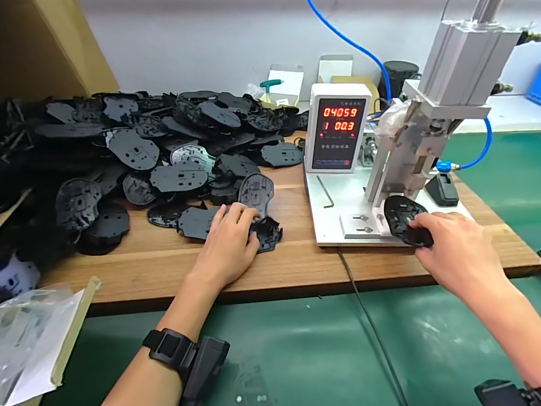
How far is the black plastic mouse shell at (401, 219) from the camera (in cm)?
46.2
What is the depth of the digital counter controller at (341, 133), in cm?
59.2
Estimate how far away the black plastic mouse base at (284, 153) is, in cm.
71.1
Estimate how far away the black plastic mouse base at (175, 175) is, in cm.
58.1
